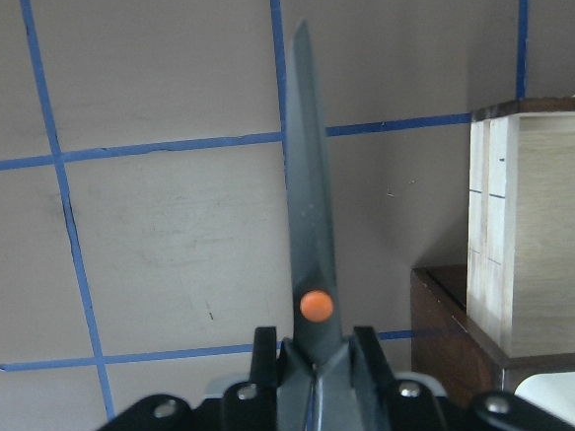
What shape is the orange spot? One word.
Round

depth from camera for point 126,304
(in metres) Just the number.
0.514

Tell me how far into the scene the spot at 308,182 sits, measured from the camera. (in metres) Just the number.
0.131

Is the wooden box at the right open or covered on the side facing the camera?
The side of the wooden box facing the camera is open.

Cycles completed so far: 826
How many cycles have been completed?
826 cycles have been completed.

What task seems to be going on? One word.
Grasping

